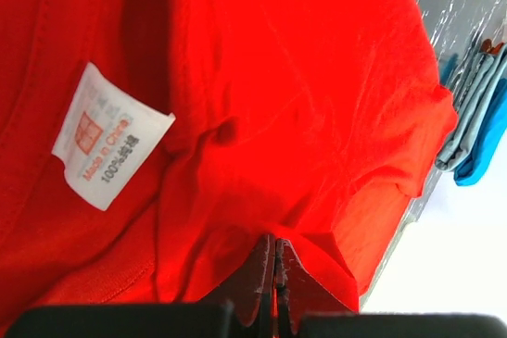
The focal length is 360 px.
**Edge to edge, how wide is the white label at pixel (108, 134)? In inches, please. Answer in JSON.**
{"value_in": 0.8}

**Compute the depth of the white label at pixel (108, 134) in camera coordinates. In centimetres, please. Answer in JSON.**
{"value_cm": 8.2}

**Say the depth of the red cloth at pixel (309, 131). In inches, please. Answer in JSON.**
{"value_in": 7.3}

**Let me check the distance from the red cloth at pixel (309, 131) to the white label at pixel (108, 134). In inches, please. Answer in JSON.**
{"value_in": 4.6}

